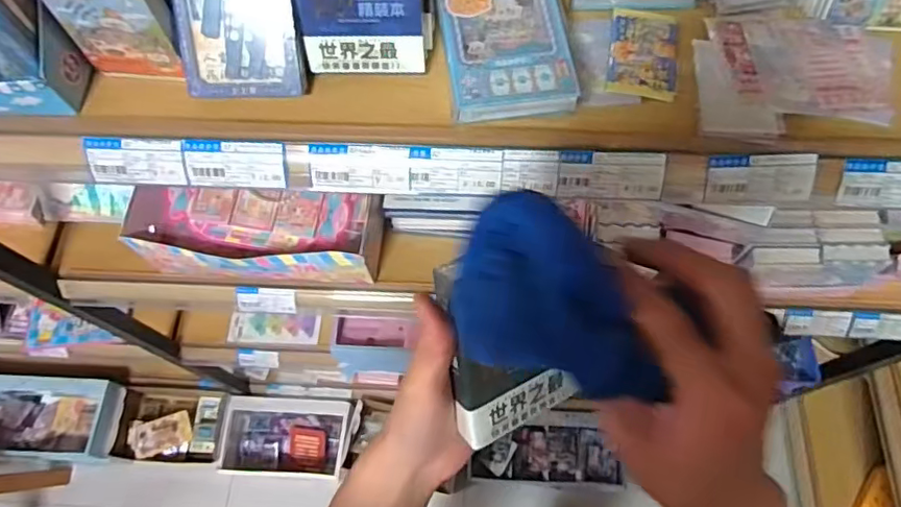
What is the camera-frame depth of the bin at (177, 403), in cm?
149.5
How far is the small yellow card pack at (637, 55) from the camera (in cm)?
48.2
